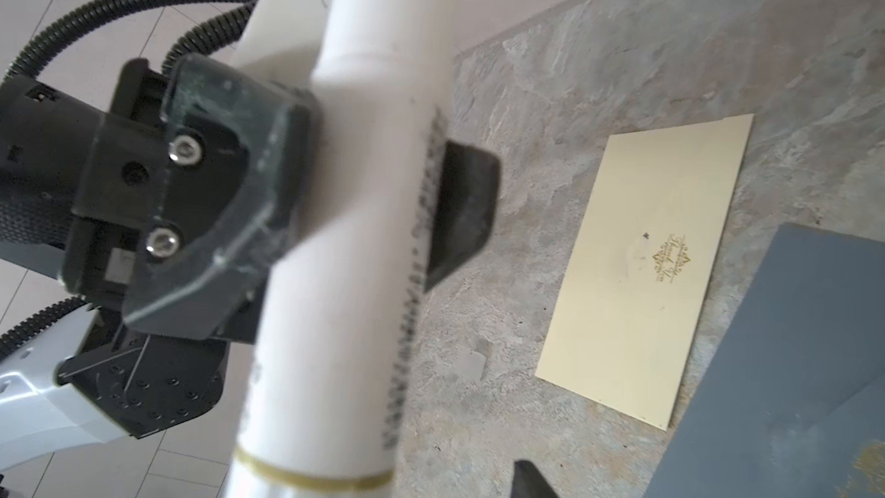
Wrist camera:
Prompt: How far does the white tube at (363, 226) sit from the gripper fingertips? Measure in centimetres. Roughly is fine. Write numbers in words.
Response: Six centimetres.

